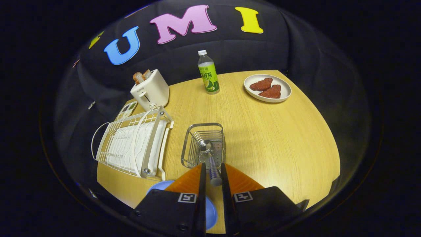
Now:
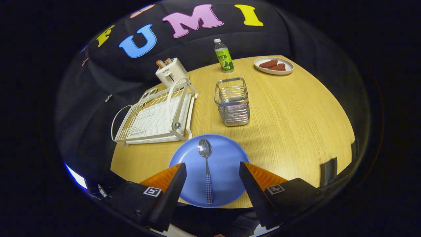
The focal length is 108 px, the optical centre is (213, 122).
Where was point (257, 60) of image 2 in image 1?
[248, 79]
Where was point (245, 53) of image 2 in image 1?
[236, 66]
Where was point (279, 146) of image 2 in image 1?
hidden
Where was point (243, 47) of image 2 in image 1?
[234, 58]
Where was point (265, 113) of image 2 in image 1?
[245, 159]
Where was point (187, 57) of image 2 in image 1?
[170, 67]
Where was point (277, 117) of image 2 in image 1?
[257, 165]
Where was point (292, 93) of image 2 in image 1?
[283, 132]
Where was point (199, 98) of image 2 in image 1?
[175, 128]
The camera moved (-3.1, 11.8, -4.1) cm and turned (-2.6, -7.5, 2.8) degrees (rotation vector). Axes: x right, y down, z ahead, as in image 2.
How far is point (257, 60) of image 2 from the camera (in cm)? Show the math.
Same point in image 1: (248, 79)
Lens distortion: too large to triangulate
Depth ≈ 43.9 cm
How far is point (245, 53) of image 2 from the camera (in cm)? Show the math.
Same point in image 1: (236, 66)
Lens distortion: too large to triangulate
Depth ≈ 60.1 cm
